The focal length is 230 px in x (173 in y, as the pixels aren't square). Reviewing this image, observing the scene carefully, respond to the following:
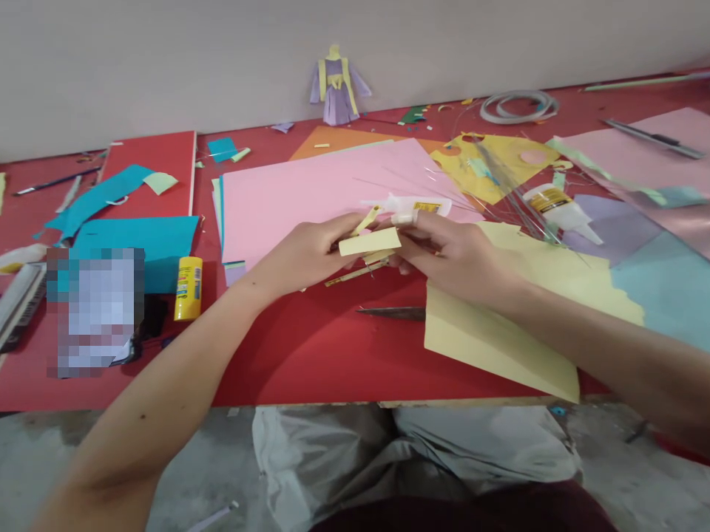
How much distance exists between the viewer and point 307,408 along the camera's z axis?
330 mm

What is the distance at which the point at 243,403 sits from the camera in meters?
0.215

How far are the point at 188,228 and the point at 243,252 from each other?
10.3cm

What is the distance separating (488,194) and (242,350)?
382 millimetres

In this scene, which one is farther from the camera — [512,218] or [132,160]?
[132,160]

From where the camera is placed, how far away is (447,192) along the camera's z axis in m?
0.319

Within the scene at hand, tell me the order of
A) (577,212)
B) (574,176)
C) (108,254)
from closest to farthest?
1. (108,254)
2. (577,212)
3. (574,176)

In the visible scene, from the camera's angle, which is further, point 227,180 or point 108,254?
point 227,180

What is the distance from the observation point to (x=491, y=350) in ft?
0.701

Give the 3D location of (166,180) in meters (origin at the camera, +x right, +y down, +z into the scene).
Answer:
(-0.292, -0.178, 0.321)

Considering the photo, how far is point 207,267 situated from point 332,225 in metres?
0.196

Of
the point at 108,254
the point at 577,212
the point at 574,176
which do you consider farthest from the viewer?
the point at 574,176

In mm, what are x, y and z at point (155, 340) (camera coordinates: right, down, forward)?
(-214, 108, 224)

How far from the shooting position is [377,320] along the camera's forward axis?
244mm

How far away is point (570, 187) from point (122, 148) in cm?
67.8

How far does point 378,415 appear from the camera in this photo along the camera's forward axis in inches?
14.63

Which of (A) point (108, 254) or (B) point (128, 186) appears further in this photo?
(B) point (128, 186)

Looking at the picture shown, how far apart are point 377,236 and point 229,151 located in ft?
1.202

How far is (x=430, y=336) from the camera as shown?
0.211 meters

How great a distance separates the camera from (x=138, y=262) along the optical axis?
230mm

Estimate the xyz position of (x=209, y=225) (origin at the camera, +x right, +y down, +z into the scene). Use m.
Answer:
(-0.206, -0.076, 0.302)

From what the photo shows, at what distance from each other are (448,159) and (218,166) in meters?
0.354

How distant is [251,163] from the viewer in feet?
1.148
